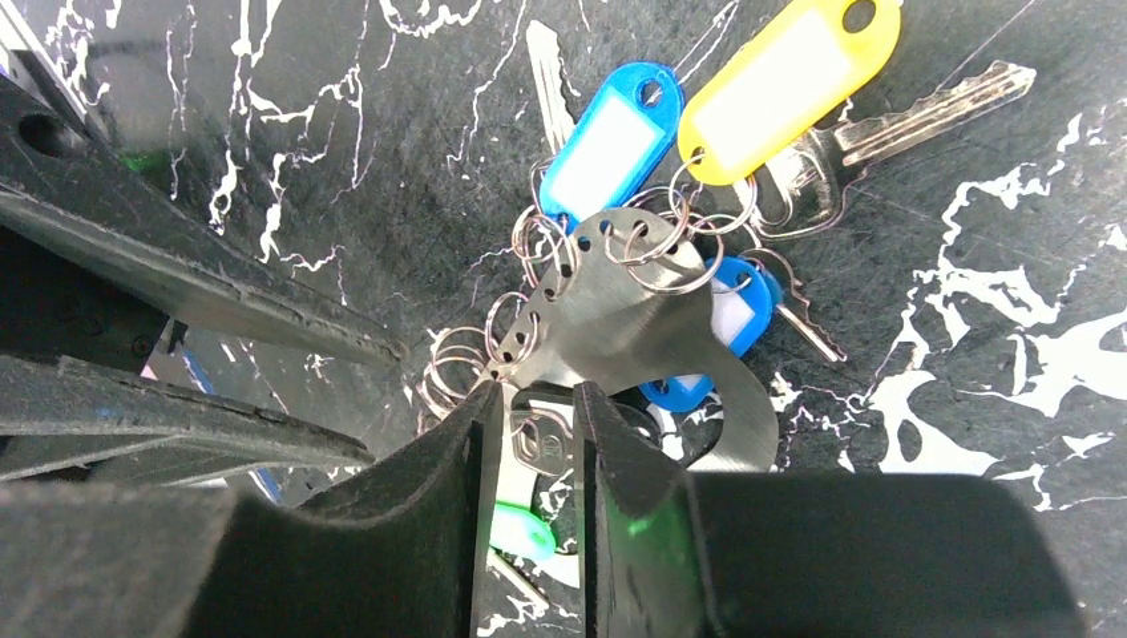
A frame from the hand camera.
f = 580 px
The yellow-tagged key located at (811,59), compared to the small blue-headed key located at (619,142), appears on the right side in the image.
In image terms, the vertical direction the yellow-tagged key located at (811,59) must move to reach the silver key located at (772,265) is down.
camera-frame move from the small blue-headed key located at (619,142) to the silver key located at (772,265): 34 millimetres right, 30 millimetres down and 7 millimetres back
